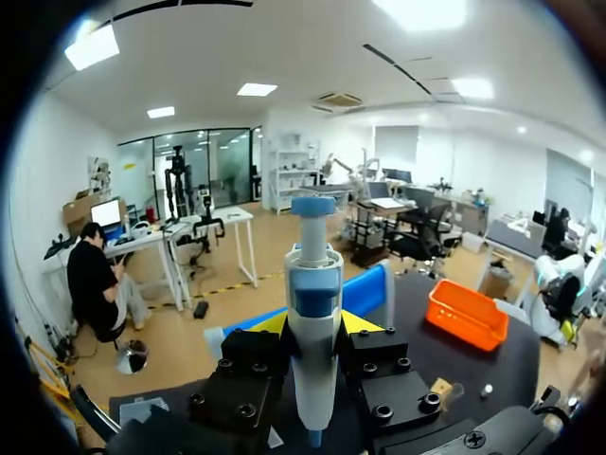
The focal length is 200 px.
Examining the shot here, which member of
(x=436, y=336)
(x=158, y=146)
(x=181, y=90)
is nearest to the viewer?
(x=436, y=336)

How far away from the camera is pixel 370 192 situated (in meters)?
2.231

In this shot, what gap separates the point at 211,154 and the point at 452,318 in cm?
592.5

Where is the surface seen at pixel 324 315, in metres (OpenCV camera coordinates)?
(0.005, 0.031, 0.077)

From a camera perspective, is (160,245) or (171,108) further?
(171,108)

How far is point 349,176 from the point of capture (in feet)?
9.128

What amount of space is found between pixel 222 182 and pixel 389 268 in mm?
5813

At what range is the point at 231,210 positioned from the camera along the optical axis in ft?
6.064

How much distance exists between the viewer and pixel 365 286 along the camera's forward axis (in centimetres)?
29.7

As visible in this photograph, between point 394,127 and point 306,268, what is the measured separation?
21.226ft

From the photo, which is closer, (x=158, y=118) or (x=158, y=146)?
(x=158, y=118)

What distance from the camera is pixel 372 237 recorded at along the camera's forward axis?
8.720 feet

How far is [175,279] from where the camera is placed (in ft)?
5.271

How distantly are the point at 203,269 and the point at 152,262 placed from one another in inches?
41.88

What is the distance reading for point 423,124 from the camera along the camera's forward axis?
413.8 centimetres

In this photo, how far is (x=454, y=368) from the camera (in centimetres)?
33.6

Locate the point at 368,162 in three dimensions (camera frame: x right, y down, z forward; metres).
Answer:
(0.981, -1.304, 3.256)

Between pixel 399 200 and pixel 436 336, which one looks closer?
pixel 436 336

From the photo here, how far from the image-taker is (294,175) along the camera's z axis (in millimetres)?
4668

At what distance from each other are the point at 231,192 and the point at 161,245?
15.095 ft

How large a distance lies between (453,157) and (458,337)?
514.7cm

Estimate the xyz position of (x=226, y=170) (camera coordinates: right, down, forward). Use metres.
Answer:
(-2.456, -1.920, 5.171)

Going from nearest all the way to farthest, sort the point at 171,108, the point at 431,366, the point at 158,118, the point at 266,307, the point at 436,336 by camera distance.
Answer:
the point at 431,366
the point at 436,336
the point at 266,307
the point at 171,108
the point at 158,118
